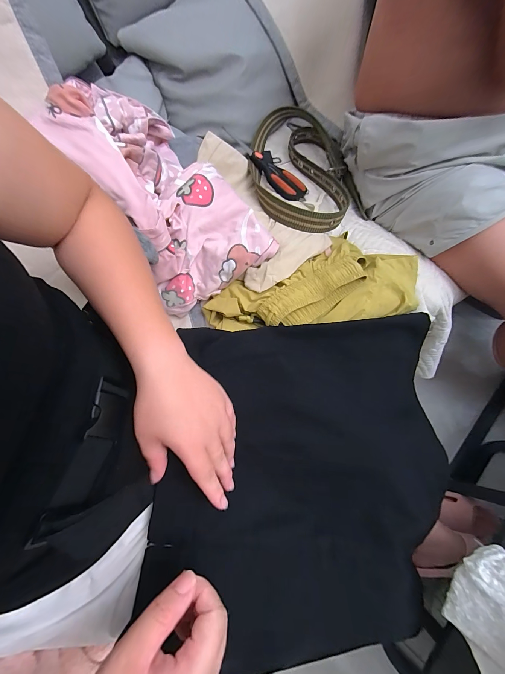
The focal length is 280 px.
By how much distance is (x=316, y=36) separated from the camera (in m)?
0.615

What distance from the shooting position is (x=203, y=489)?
10.27 inches

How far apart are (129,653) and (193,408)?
0.517ft

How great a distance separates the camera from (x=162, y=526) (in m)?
0.288

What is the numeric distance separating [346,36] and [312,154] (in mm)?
235

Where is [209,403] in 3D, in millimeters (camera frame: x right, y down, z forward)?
(-42, 64, 271)

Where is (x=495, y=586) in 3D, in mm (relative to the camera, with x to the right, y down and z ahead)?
(297, 304, 341)

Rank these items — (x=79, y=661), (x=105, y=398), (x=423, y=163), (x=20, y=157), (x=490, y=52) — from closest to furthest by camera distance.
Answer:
(x=20, y=157) → (x=105, y=398) → (x=79, y=661) → (x=490, y=52) → (x=423, y=163)

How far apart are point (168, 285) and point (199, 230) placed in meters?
0.100

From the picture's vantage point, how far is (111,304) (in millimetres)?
258

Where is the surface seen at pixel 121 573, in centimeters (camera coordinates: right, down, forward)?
(-13.3, 23.9, 28.2)

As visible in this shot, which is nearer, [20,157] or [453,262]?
[20,157]

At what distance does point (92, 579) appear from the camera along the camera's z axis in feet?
0.904

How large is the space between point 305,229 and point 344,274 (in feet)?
0.376

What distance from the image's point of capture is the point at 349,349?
16.04 inches

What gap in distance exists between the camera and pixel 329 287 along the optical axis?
42.8 cm

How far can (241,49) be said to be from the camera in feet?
1.728

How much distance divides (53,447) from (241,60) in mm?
707

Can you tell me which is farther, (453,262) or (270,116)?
(270,116)

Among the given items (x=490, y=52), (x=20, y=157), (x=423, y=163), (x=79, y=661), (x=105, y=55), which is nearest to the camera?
(x=20, y=157)

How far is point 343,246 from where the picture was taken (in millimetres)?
454

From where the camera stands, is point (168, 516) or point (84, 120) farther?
point (84, 120)

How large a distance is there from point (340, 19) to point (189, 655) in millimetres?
948
